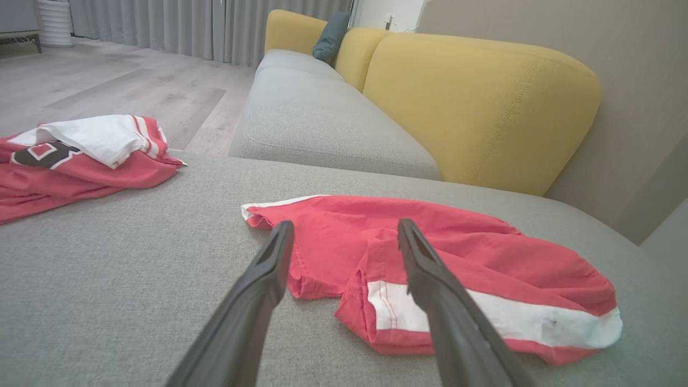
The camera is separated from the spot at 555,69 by 580 millimeters.
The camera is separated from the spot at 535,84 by 588 millimeters.
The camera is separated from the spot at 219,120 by 1520 millimeters.
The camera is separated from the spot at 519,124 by 624 millimeters.
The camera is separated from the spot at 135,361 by 158 millimeters.
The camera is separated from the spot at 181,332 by 178 millimeters.
